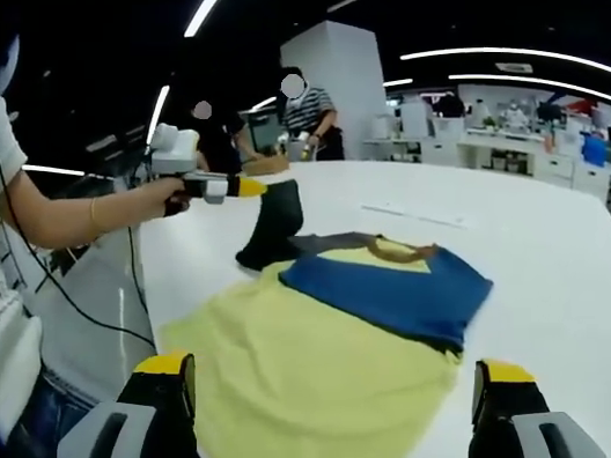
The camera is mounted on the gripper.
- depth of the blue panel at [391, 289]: 31.3 cm
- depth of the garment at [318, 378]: 21.6 cm
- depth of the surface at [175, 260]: 57.8 cm
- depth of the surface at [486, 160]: 351.1 cm
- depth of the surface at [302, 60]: 277.9 cm
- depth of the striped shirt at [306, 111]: 173.0 cm
